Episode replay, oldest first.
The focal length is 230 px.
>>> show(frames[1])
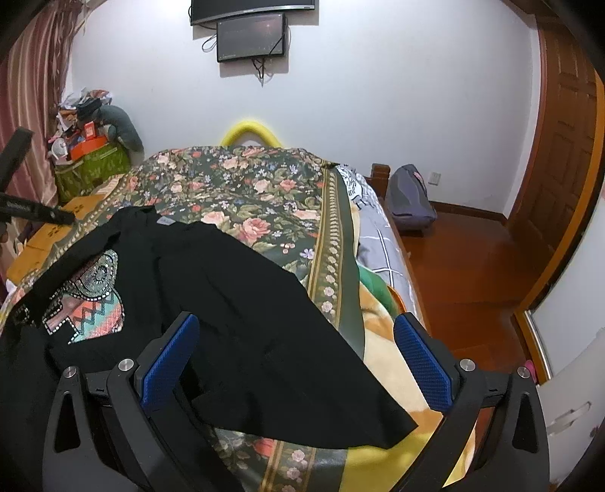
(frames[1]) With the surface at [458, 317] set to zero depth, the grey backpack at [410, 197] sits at 365 millimetres.
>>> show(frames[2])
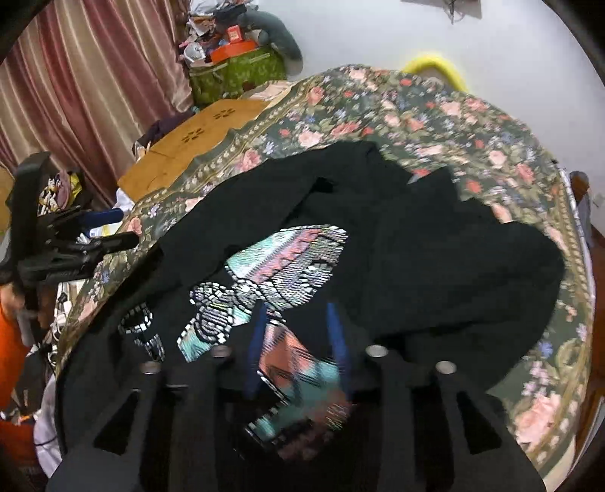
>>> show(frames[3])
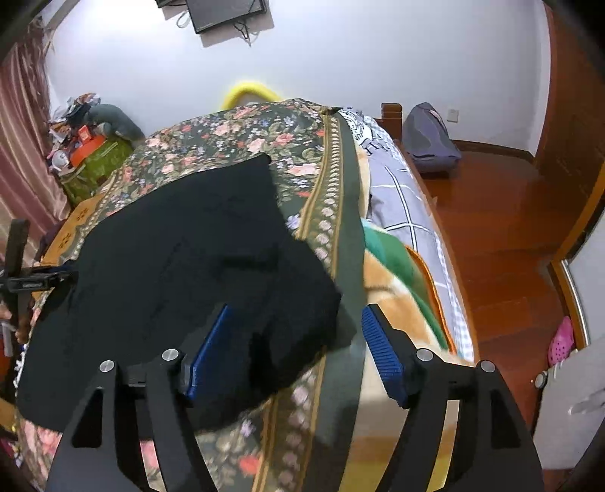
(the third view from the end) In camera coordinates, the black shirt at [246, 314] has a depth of 215 millimetres.
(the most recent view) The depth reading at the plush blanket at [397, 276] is 210 millimetres.
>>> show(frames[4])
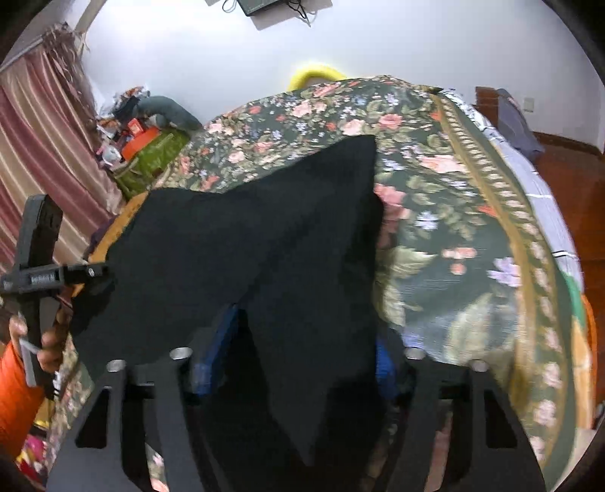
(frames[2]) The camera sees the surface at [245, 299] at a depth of 163 millimetres.
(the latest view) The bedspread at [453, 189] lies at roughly 148 millimetres from the camera.
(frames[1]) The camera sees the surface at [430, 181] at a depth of 1425 millimetres.
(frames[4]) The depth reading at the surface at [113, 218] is 873 millimetres.
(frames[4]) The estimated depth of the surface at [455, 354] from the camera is 82 millimetres.
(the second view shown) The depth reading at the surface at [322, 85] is 481 millimetres.
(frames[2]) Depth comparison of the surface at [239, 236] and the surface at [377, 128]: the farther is the surface at [377, 128].
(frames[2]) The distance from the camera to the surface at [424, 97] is 411 millimetres.
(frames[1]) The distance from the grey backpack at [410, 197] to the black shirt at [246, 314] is 1273 millimetres.
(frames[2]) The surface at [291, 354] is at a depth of 142 millimetres.
